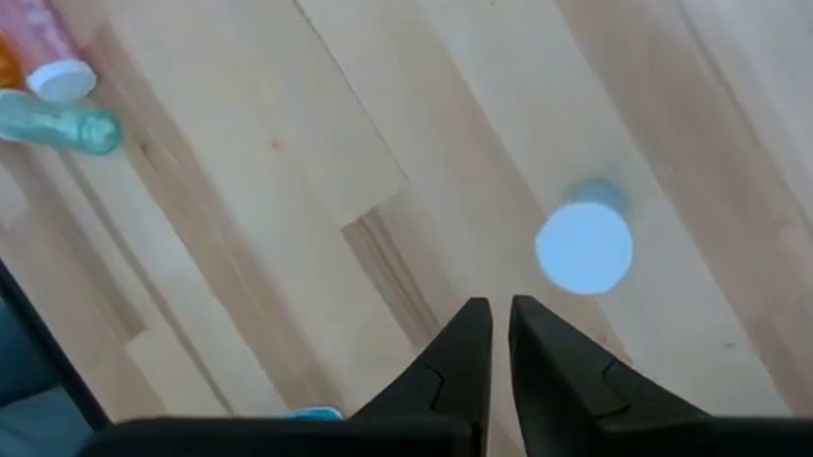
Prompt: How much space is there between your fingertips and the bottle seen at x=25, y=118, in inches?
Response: approximately 11.2 inches

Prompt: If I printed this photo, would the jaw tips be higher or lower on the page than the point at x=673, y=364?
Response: higher

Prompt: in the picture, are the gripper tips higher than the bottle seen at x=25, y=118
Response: no

